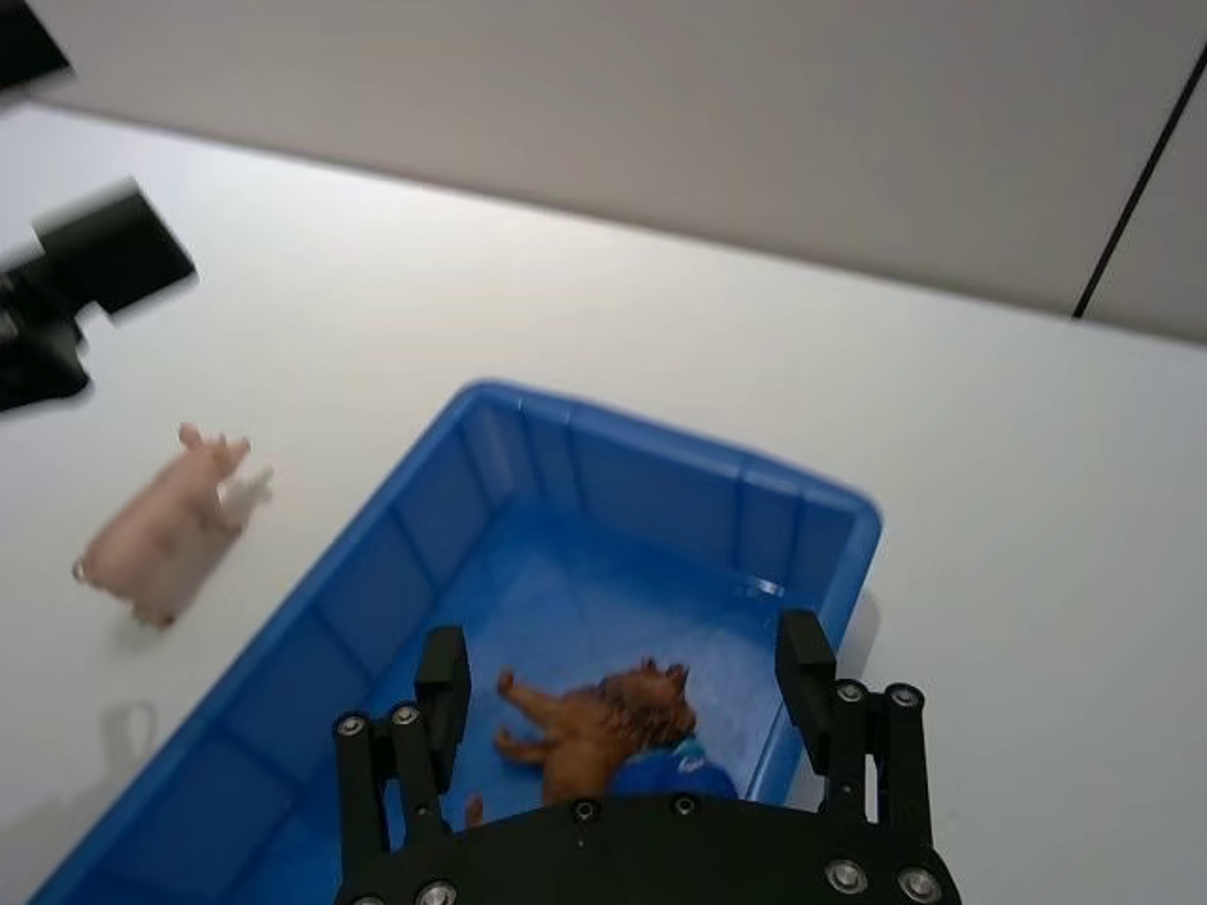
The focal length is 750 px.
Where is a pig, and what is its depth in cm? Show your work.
Pixel: (127, 557)
Edges: (119, 598), (237, 441)
Apparent size = √((237 − 119)² + (598 − 441)²) = 196 px
Real size ≈ 8.7 cm
Depth = focal length × real size / apparent size = 750 × 8.7 / 196 = 33.3 cm
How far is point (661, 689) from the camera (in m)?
0.27
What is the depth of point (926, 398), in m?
0.39
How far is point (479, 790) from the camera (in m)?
0.28
